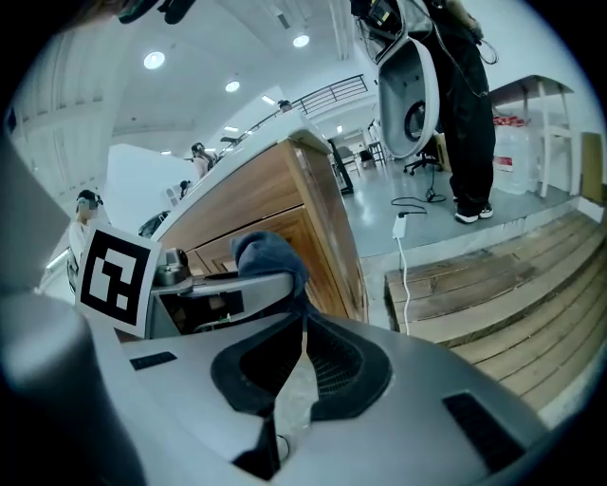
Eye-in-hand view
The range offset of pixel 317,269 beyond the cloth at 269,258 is 60 mm.
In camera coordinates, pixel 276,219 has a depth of 181 mm.
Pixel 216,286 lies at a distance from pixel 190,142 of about 6046 mm.
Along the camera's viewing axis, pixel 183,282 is 92 mm out.
